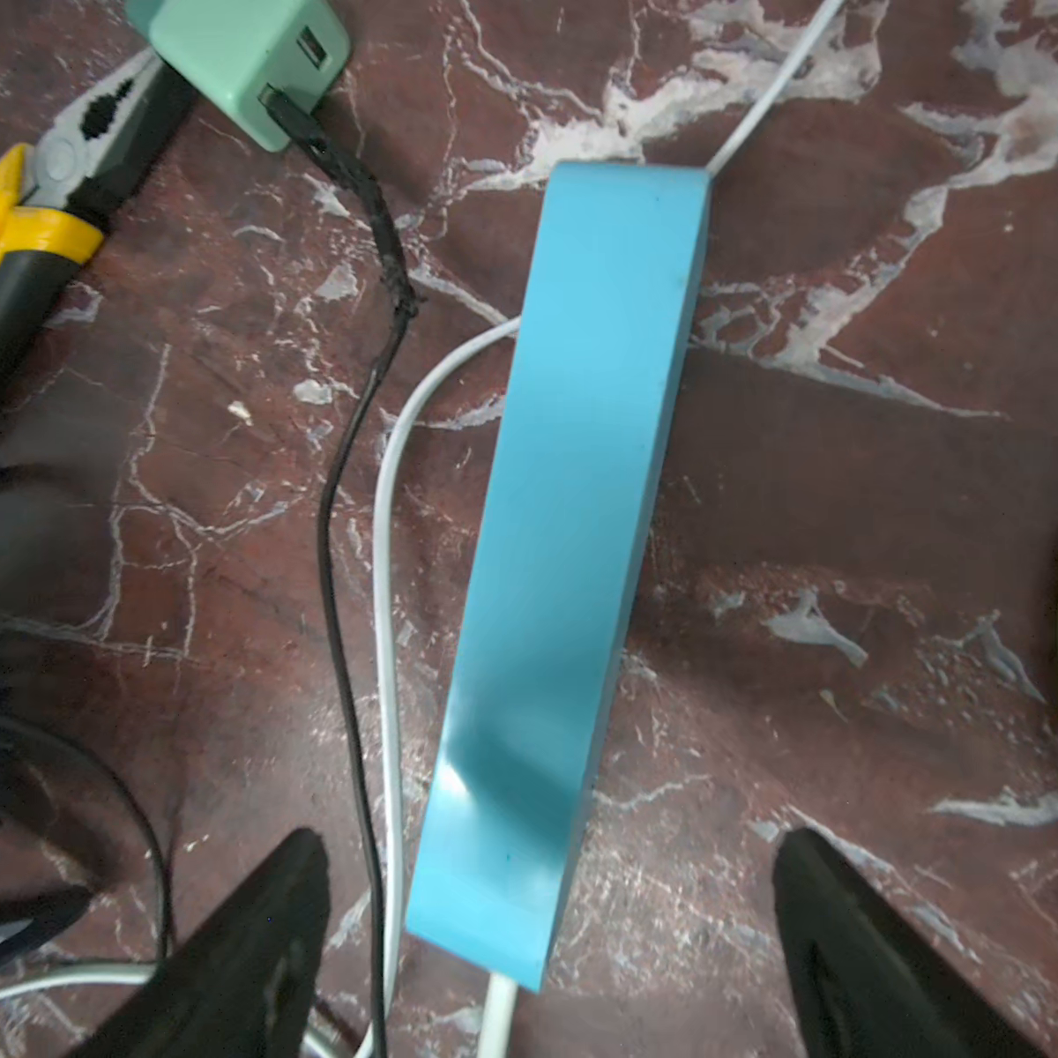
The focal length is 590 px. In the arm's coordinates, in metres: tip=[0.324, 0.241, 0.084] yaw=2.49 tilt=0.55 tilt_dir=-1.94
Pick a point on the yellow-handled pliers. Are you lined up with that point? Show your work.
Yellow-handled pliers: at (19, 244)
Spot straight below the gripper: (571, 803)
Gap right in the picture ≈ -0.178 m
Gap up in the picture ≈ 0.135 m
Picture right, in the arm's axes = (cos(yaw), sin(yaw)) = (cos(2.49), sin(2.49)) = (-0.795, 0.606)
Picture up, in the arm's axes = (-sin(yaw), cos(yaw)) = (-0.606, -0.795)
Move = gap right × picture right + gap up × picture up = -0.178 × (-0.795, 0.606) + 0.135 × (-0.606, -0.795) = (0.060, -0.215) m
Goal = tip + move = (0.324, 0.241) + (0.060, -0.215) = (0.384, 0.026) m
Distance to move = √(0.060² + (-0.215)²) = 0.223 m
Lined up (within 0.02 m)? 0.223 ≥ 0.02, so no
